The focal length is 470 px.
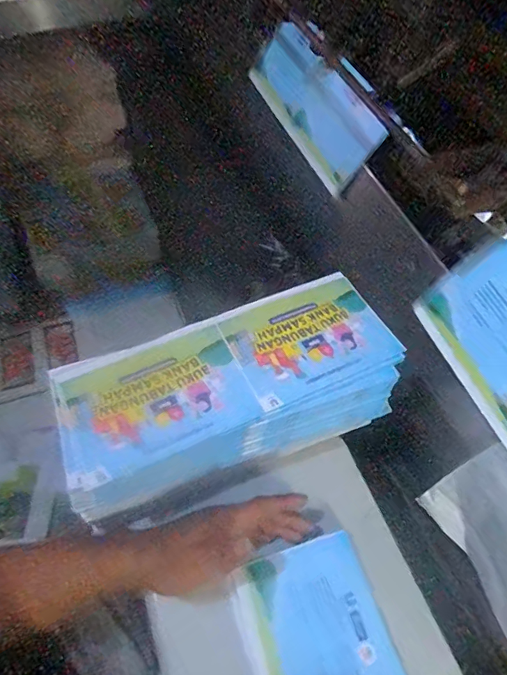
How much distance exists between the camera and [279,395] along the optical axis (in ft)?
1.37

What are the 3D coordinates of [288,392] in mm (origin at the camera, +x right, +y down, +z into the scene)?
(32, 50, 421)

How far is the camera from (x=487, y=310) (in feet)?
1.48

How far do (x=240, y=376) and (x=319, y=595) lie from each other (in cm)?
21.1

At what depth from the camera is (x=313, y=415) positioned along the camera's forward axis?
437mm

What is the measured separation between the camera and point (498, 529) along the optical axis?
0.49m

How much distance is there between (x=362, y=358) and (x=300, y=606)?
233mm

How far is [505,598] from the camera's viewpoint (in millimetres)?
485

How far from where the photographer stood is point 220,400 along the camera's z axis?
1.366ft

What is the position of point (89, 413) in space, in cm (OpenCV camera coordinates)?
(-14.5, 6.7, 41.0)

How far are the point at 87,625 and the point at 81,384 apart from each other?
10.00 inches

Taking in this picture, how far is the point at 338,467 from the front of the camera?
1.708 feet

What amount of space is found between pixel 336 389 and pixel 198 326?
0.484 ft

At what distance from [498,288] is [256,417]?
0.862 ft

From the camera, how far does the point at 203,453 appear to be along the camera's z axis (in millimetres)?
416

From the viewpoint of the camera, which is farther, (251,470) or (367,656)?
(251,470)

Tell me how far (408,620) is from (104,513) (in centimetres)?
33.5

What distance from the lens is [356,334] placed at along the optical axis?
18.17 inches

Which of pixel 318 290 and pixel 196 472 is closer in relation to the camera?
pixel 196 472

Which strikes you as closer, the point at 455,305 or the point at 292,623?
the point at 292,623

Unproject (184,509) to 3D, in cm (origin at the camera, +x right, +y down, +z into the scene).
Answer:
(-6.9, 17.1, 46.1)
